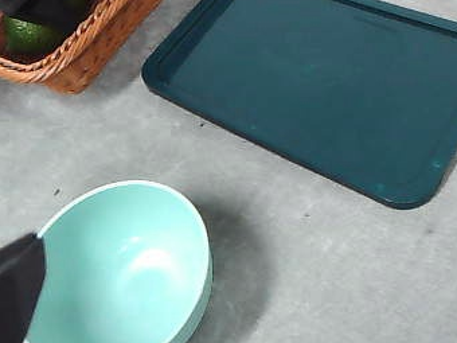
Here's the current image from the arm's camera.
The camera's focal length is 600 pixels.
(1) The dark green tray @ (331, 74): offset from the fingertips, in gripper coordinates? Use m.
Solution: 0.050m to the right, then 0.077m down, then 0.348m forward
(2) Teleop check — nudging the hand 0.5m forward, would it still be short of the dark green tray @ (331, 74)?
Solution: No
